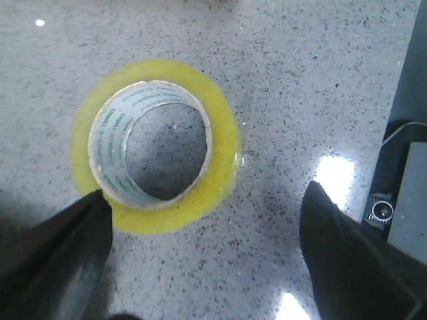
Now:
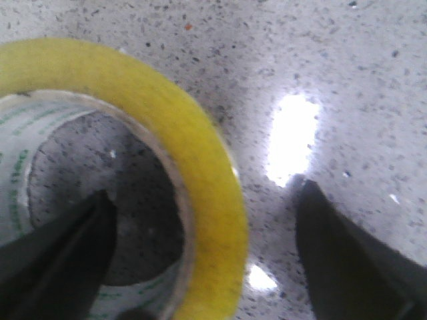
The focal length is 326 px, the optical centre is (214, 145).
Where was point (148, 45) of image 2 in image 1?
[203, 71]
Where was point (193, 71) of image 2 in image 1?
[224, 86]
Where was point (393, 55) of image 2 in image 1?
[335, 86]
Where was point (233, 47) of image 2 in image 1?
[248, 75]
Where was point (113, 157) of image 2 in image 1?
[175, 128]
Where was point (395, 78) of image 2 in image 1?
[335, 99]
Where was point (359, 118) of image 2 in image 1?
[313, 119]
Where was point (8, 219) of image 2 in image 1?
[117, 151]
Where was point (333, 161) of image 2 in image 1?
[297, 141]
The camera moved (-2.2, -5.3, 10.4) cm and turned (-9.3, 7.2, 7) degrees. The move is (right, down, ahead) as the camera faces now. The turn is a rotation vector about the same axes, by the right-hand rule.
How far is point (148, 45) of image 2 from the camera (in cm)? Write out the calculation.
In image 1: (203, 71)
Lens distortion: small
With the camera's turn undone = (203, 71) rotated by (9.3, -7.2, -7) degrees = (147, 16)
Disparity in y = 16 - 45 = -29 px
Pixels from centre = 16 - 145 = -129 px
Depth = (focal length * move down - pixels from centre * move ahead) / disparity = (326 * (-5.3) - (-129) * 10.4) / (-29) = (-1727.8 - (-1341.6)) / (-29) = -386.2 / (-29) = 13.3 cm
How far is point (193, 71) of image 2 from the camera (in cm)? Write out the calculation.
In image 1: (224, 86)
Lens distortion: small
With the camera's turn undone = (224, 86) rotated by (9.3, -7.2, -7) degrees = (171, 30)
Disparity in y = 30 - 71 = -41 px
Pixels from centre = 30 - 145 = -115 px
Depth = (focal length * move down - pixels from centre * move ahead) / disparity = (326 * (-5.3) - (-115) * 10.4) / (-41) = (-1727.8 - (-1196)) / (-41) = -531.8 / (-41) = 13.0 cm
